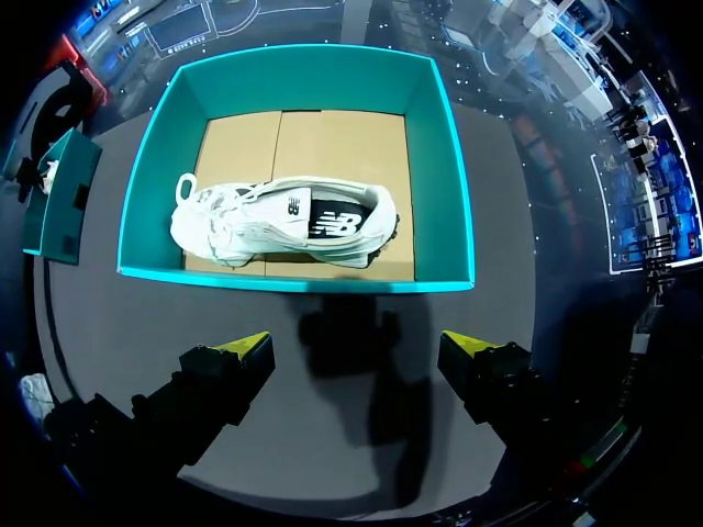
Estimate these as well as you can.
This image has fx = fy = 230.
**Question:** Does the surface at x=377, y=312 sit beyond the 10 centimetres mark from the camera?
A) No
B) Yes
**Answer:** B)

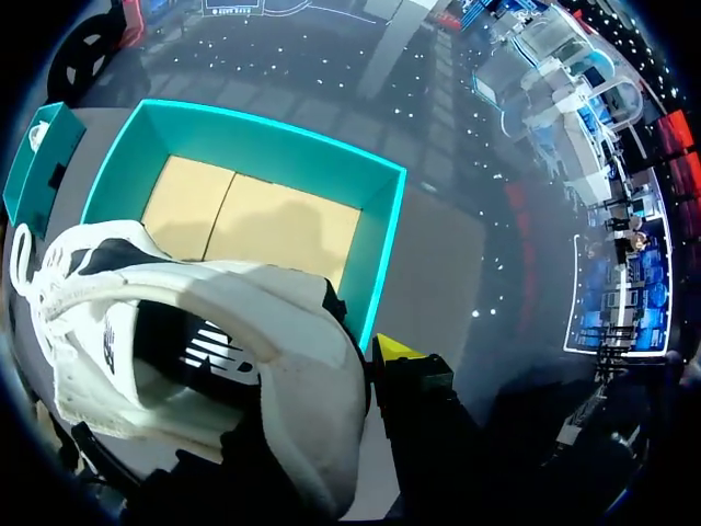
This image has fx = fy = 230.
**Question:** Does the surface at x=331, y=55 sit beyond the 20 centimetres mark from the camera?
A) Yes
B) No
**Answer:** A)

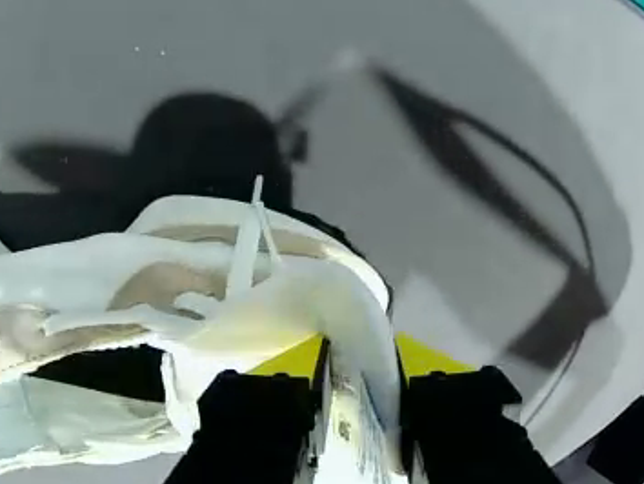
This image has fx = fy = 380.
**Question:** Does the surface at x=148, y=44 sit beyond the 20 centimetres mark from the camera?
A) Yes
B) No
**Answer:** B)

